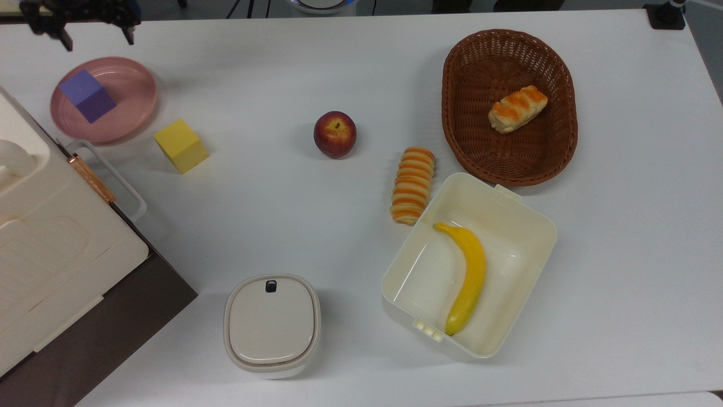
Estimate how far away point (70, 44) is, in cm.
77.4
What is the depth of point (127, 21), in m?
0.744
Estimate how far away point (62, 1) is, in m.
0.651
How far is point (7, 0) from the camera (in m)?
0.584
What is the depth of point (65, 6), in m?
0.659
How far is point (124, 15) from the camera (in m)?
0.746
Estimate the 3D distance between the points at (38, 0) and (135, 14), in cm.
12.0
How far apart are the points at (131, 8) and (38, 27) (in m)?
0.136
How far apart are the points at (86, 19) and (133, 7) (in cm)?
6.9
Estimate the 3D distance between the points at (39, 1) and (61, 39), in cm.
7.1
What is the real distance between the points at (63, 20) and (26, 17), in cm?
4.6
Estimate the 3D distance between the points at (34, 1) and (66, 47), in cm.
9.0
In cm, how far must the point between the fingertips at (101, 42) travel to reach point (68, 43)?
4.5
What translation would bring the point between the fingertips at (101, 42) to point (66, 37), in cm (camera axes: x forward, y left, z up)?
-2.2, 4.1, 0.2
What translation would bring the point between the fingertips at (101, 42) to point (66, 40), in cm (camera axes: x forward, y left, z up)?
-2.4, 3.9, -0.5
